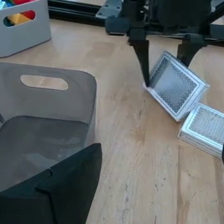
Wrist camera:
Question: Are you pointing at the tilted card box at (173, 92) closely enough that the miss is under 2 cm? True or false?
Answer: false

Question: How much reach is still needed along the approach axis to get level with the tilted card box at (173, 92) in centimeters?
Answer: 19.3 cm

